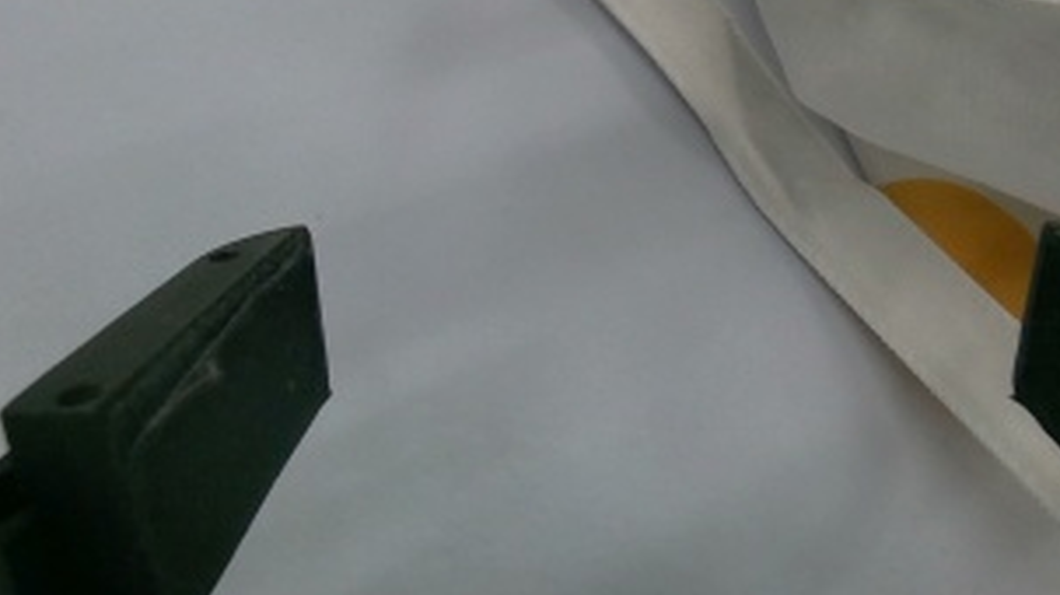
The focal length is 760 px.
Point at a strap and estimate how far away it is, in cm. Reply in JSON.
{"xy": [837, 222], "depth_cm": 18.5}
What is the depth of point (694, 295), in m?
0.180
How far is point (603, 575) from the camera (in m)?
0.152
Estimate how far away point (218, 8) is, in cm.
17.7
